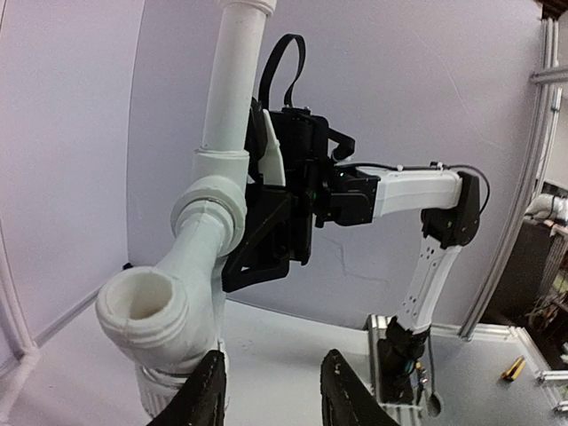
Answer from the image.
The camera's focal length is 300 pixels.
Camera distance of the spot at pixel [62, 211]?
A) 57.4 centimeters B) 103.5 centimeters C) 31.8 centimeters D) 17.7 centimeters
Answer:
A
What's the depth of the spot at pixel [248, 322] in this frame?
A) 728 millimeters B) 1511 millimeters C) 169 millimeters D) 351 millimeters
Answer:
A
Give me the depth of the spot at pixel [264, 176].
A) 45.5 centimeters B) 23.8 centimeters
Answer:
B
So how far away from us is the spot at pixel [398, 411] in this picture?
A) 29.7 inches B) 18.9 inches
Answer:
B
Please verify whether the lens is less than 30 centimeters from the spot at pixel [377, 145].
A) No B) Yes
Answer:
A
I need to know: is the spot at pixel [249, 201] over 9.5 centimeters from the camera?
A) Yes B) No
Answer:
A
